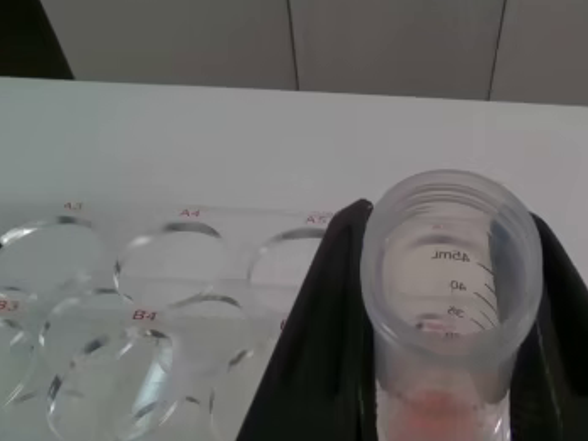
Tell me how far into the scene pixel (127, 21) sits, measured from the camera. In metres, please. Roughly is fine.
0.98m, roughly.

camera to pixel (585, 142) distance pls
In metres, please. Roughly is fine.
0.27m from the camera.

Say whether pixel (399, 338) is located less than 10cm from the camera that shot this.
Yes.

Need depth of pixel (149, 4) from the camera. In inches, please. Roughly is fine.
Pixel (149, 4) sits about 37in away.

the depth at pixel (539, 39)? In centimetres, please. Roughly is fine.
About 82cm from the camera.

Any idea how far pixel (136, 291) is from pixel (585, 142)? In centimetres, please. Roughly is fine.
Around 23cm.

